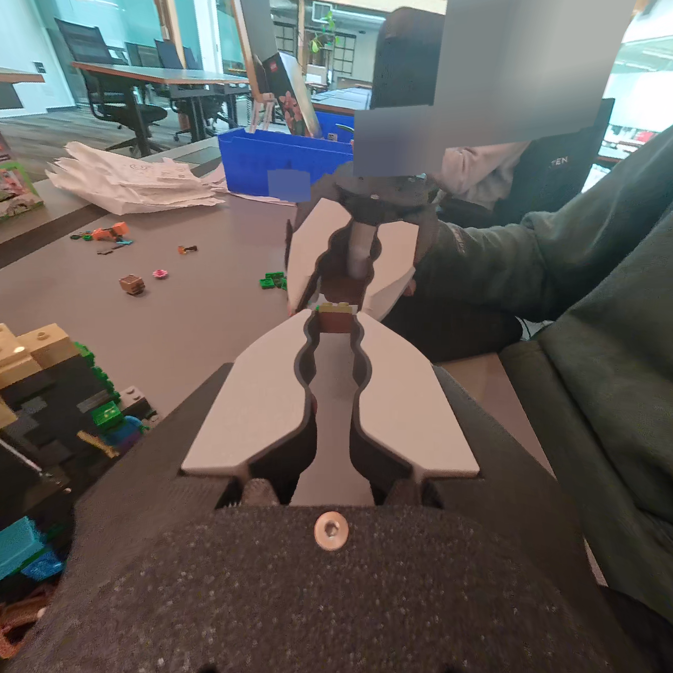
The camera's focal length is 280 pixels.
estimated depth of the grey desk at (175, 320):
11 in.
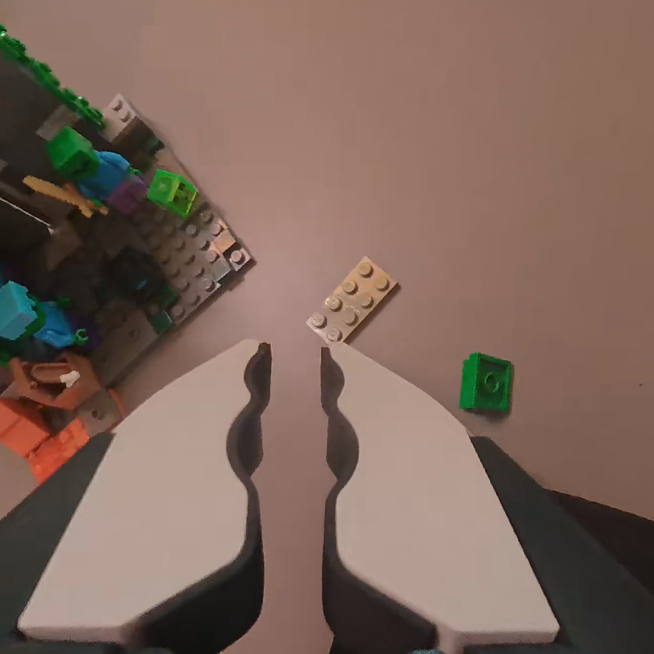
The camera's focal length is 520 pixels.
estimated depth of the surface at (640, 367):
6 in.
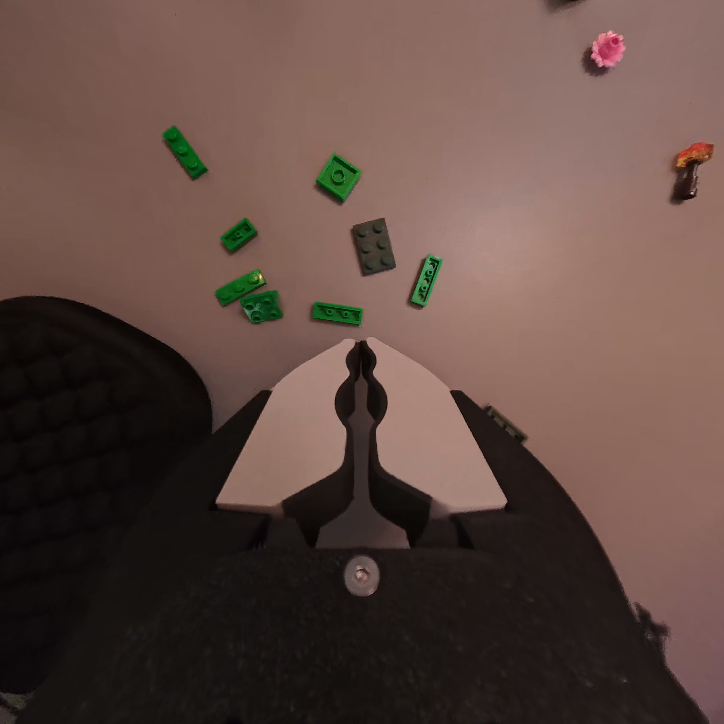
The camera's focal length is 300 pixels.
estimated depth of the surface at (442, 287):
6 in.
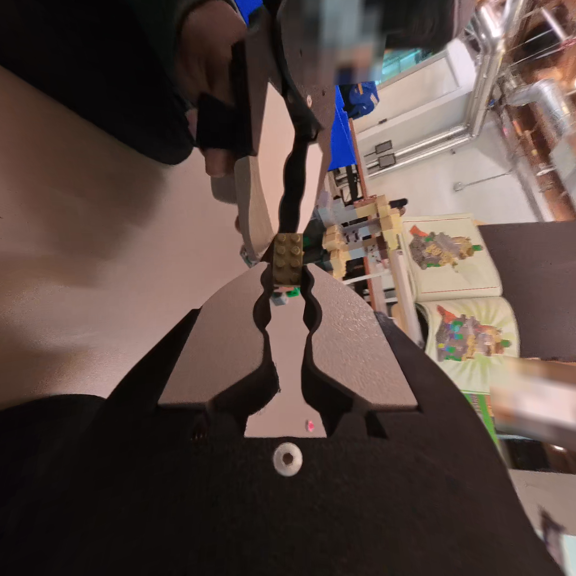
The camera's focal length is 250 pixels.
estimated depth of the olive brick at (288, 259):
5 in.
